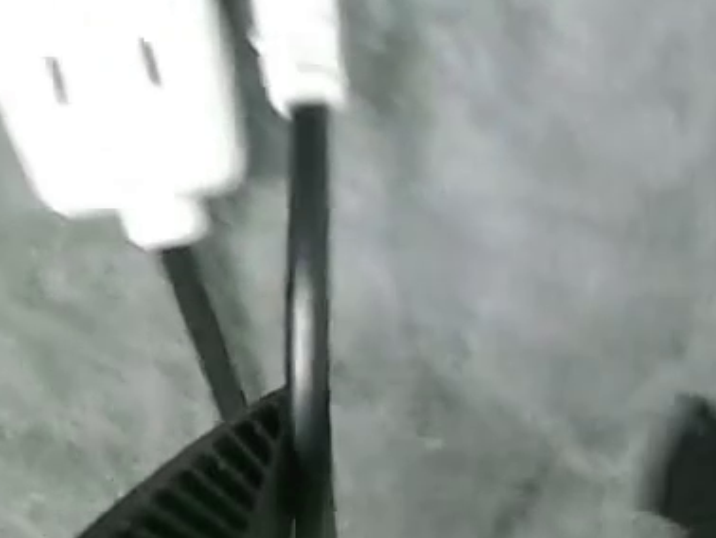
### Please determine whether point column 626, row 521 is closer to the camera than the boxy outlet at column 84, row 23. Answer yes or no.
no

